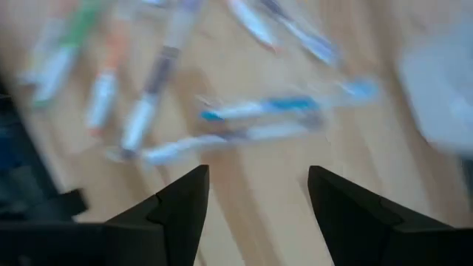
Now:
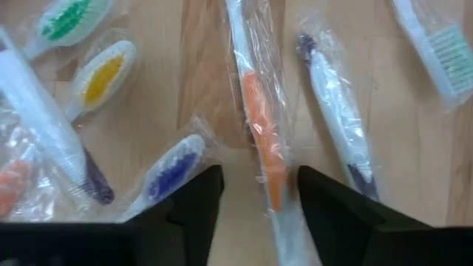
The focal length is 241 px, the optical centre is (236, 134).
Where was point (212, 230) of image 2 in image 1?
on the gripper
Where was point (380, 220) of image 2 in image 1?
on the gripper
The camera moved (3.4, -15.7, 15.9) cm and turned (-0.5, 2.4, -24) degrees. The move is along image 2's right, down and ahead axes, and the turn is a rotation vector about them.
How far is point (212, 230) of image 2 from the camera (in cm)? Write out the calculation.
In image 1: it moves with the camera, so can't triangulate
Depth by eye ~ 8.9 cm
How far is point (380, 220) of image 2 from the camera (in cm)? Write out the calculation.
In image 1: it moves with the camera, so can't triangulate
Depth by eye ~ 6.0 cm
